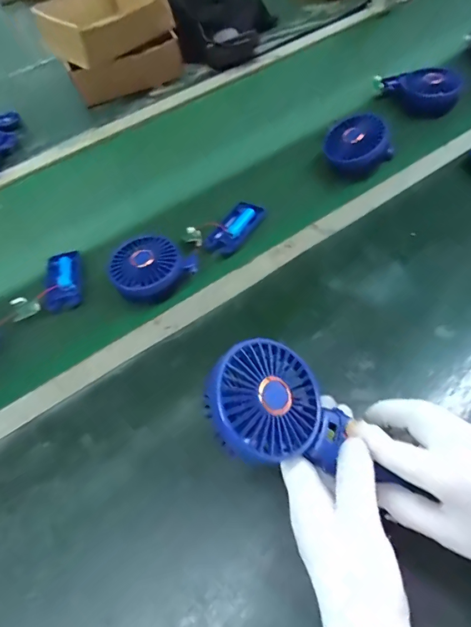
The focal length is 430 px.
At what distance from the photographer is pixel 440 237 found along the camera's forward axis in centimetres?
55.1

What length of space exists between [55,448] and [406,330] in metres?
0.382

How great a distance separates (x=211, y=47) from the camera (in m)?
0.792

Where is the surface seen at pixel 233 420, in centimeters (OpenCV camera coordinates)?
(-0.1, 7.3, 28.9)

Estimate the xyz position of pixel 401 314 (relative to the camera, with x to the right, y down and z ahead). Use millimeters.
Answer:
(182, 2, 470)

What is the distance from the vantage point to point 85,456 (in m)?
0.416

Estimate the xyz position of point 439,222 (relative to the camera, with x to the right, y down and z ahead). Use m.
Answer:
(0.270, -0.120, 0.564)

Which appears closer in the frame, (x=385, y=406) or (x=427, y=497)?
(x=427, y=497)

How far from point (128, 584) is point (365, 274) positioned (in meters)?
0.391

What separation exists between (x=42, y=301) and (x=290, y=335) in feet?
1.012

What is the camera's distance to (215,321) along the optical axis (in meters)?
0.476

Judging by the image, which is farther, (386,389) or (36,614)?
(386,389)

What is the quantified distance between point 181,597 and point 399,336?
1.047 feet

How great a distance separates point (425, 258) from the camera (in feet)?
1.696

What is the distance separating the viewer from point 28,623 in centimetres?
34.1

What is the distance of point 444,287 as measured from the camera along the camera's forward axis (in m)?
0.481

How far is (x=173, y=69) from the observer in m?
0.821

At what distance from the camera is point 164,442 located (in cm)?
41.5

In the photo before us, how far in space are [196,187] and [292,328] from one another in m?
0.483

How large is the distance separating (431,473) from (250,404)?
13.8cm

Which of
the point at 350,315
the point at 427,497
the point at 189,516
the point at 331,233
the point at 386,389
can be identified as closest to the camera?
the point at 427,497

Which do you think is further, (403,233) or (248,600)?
(403,233)

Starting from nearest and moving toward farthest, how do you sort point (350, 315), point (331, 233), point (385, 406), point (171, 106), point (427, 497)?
point (427, 497)
point (385, 406)
point (350, 315)
point (331, 233)
point (171, 106)
